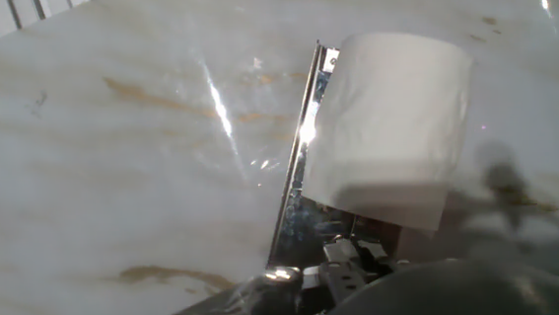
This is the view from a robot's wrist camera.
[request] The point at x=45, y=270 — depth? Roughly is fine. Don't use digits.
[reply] Thirty-seven centimetres.
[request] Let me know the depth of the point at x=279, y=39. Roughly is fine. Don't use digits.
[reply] Thirty-six centimetres.
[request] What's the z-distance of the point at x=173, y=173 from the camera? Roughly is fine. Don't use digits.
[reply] Thirty-six centimetres.
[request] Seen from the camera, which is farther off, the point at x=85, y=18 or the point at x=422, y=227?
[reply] The point at x=85, y=18.
